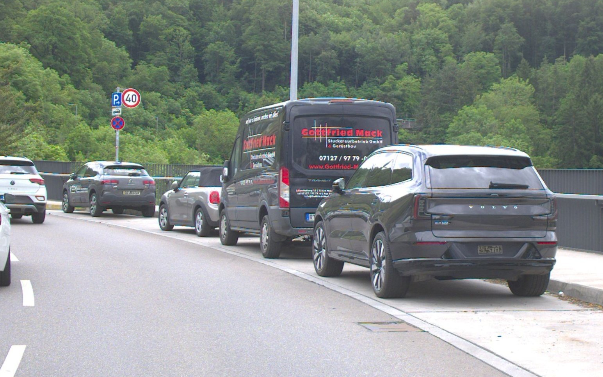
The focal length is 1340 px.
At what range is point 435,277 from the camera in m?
14.8

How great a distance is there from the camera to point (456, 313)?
13.8 metres

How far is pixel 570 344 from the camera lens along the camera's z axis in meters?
11.5

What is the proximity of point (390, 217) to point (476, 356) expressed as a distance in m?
4.31

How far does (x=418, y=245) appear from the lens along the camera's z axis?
562 inches

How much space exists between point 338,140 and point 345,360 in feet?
33.4

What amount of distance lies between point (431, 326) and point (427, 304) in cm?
198

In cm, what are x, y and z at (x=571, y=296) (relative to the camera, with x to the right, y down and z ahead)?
(313, 124, 1547)

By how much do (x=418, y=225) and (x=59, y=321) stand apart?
12.8ft

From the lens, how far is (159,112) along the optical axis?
41.2 m

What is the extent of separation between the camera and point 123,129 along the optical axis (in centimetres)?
4021

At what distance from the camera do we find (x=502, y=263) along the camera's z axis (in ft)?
46.8

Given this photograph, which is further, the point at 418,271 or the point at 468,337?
the point at 418,271

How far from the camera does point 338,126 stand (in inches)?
809

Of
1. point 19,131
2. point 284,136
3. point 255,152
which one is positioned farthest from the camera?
point 19,131

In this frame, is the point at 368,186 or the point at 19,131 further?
the point at 19,131

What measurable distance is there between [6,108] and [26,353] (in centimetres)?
5878

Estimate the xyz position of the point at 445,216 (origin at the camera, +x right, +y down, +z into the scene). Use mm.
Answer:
(1526, 292, 14181)

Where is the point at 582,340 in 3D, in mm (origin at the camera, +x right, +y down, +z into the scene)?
(2506, 1343, 11908)

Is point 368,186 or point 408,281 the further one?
point 368,186

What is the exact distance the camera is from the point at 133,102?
40.7 m

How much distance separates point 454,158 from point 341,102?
6304 millimetres

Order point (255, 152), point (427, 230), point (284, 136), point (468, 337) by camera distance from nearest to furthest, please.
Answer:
point (468, 337) → point (427, 230) → point (284, 136) → point (255, 152)
